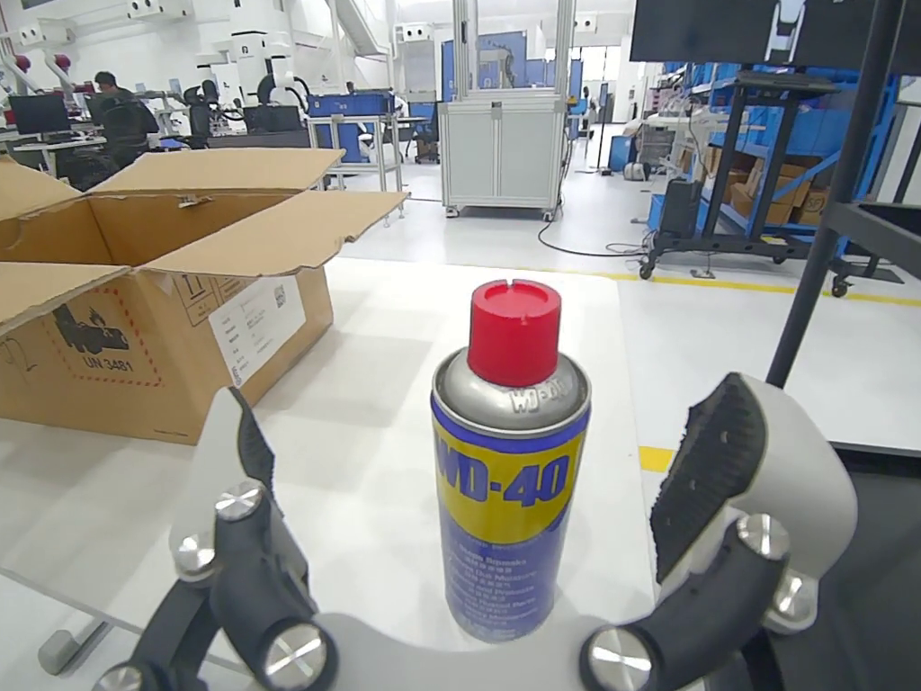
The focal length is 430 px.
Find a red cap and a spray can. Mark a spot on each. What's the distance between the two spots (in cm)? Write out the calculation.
Red cap: at (514, 340), depth ≈ 14.8 cm
Spray can: at (510, 402), depth ≈ 15.5 cm
Difference in the image plane ≈ 2.2 cm
Depth difference = 15.5 - 14.8 = 0.7 cm
Total distance = √(difference in the image plane² + depth difference²) = √(2.2² + 0.7²) = 2.3 cm
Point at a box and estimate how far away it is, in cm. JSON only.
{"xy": [106, 310], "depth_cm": 29.1}
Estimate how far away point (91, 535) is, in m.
0.29
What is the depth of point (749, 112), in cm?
243.5
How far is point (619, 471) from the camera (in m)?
0.33
